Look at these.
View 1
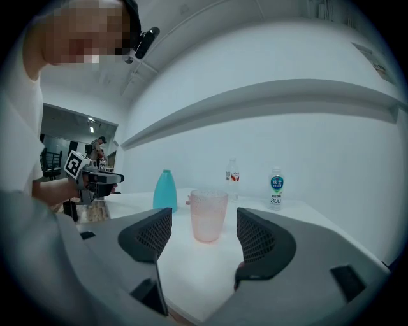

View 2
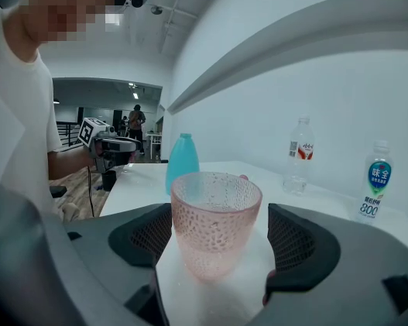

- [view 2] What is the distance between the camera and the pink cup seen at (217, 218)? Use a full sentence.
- The camera is 0.079 m from the pink cup seen at (217, 218).
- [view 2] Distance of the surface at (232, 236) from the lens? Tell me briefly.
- 0.084 m from the camera.
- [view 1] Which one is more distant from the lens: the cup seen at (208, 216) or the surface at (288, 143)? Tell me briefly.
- The surface at (288, 143) is more distant.
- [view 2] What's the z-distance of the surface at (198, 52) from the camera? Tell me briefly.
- Maybe 1.088 m.
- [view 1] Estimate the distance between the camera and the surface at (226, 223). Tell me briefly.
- Roughly 0.241 m from the viewpoint.
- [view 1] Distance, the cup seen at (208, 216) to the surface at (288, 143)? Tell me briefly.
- Straight line: 0.665 m.
